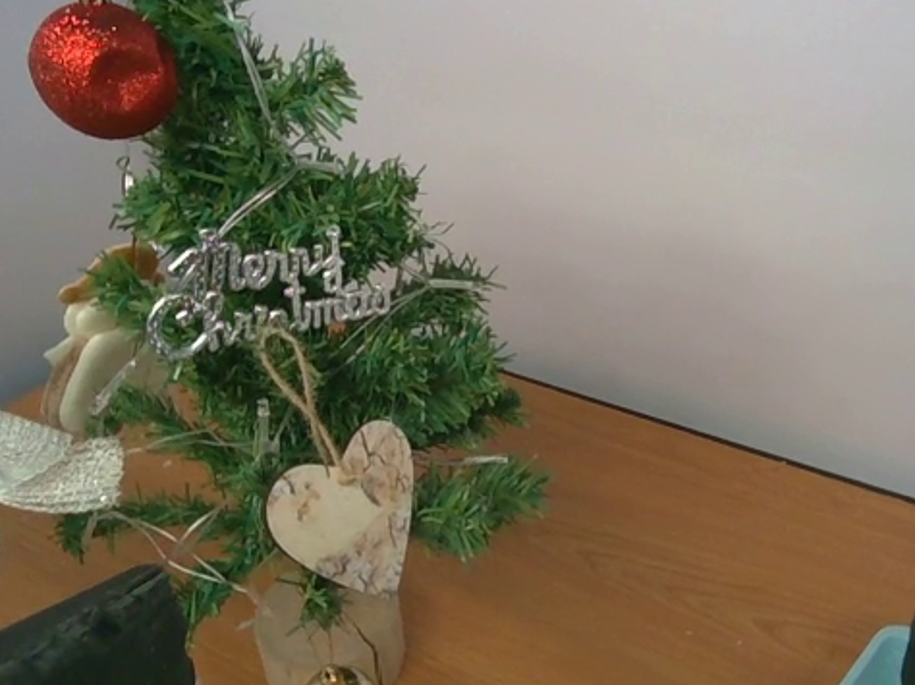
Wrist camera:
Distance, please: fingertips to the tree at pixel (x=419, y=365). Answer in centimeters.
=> Looks like 26.3 centimeters.
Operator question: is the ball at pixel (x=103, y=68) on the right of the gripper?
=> no
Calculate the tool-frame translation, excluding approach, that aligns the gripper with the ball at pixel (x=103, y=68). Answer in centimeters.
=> It's 16.2 centimeters to the left and 3.9 centimeters up in the gripper's frame.
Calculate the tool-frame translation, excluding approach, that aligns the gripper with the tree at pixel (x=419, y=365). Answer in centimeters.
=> The alignment correction needed for the tree at pixel (x=419, y=365) in the tool frame is 6.1 centimeters to the left and 9.5 centimeters down.
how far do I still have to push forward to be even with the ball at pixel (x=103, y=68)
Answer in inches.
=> That'd be 8.4 inches.
